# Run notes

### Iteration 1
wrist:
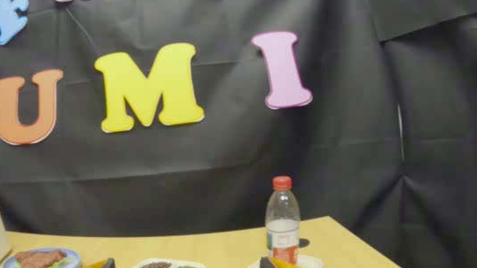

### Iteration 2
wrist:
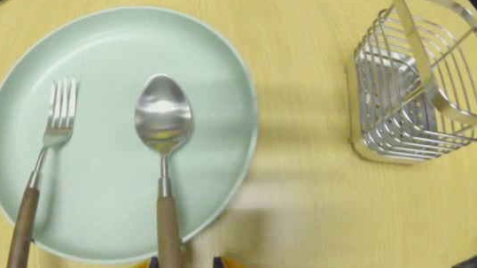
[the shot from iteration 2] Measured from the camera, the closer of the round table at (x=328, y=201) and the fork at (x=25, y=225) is the fork.

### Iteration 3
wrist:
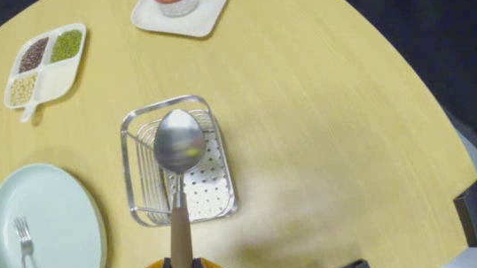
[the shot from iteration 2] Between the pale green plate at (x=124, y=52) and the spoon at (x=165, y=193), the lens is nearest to the spoon.

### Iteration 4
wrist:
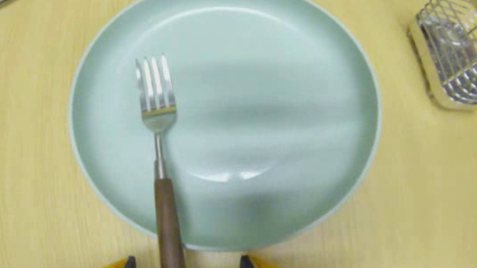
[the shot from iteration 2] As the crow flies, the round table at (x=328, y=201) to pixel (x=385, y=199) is 0.047 metres.

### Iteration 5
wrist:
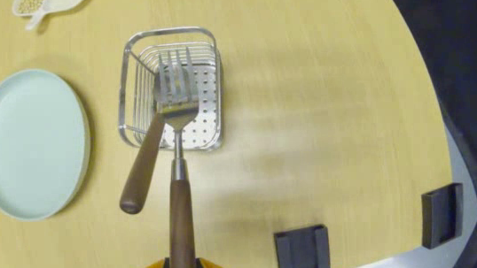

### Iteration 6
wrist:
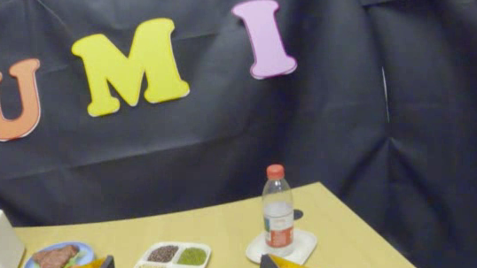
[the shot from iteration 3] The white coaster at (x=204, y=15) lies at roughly 0.361 metres from the camera.
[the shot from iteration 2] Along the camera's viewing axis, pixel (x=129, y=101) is 0.190 metres out.
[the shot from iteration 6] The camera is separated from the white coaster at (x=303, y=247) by 0.565 metres.
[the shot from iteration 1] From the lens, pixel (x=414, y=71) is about 0.903 metres away.
